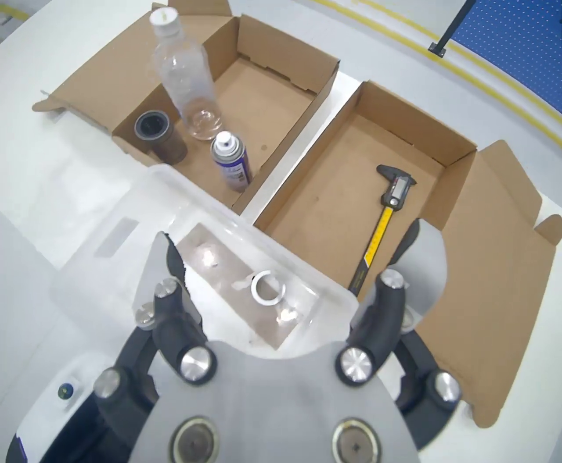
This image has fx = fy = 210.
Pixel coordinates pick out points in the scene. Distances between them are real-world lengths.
| the spot at (177, 162)–the spot at (377, 286) distance | 0.37 meters |
| camera range to the spot at (177, 285) | 0.08 meters |
| the spot at (177, 162) distance to camera | 0.35 meters |
| the spot at (486, 421)–the spot at (204, 357) distance | 0.45 meters |
| the spot at (486, 421) z-depth | 0.26 meters |
